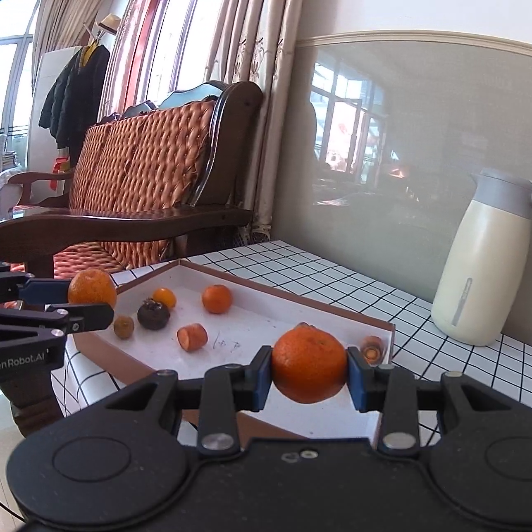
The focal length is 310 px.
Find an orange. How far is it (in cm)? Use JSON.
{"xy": [308, 361], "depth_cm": 12.3}
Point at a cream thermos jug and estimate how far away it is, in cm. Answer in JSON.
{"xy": [485, 262], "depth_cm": 40.7}
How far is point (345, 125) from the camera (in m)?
0.657
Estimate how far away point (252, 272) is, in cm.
58.2
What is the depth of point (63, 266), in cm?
73.4
